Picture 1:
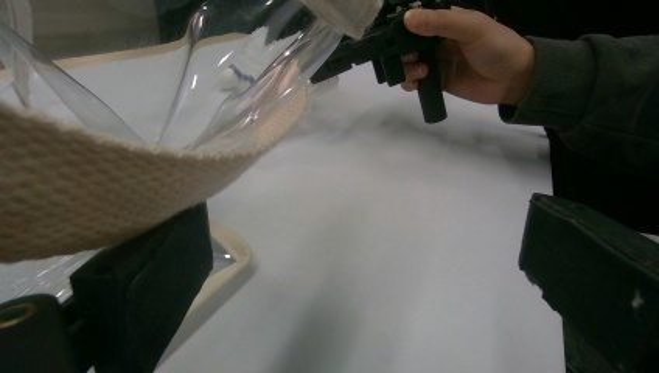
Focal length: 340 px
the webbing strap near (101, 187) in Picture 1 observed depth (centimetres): 4.9
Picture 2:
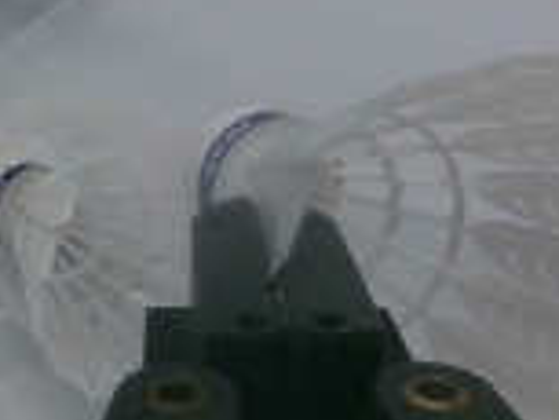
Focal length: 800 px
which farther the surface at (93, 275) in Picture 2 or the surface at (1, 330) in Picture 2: surface at (1, 330) in Picture 2
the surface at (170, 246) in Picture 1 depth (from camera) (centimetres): 6.4
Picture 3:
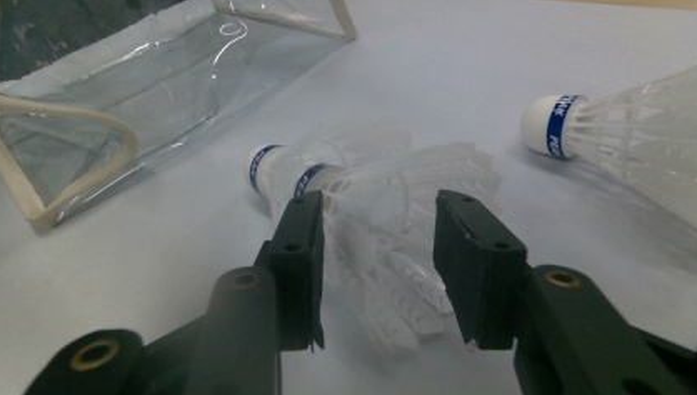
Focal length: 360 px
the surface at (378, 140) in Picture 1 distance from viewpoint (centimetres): 33.1
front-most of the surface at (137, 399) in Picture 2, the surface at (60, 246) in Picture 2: surface at (137, 399) in Picture 2
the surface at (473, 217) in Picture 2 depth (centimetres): 14.1
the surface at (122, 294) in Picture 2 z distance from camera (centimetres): 16.9
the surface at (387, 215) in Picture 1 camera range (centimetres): 24.0
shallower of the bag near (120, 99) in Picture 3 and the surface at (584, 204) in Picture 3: surface at (584, 204) in Picture 3
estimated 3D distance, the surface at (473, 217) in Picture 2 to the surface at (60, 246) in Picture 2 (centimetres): 8.8
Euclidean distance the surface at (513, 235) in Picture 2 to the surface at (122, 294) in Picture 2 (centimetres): 8.0
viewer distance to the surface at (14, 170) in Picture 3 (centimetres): 22.7
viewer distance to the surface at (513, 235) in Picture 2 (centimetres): 14.0
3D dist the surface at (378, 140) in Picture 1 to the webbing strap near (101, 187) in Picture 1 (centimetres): 29.7
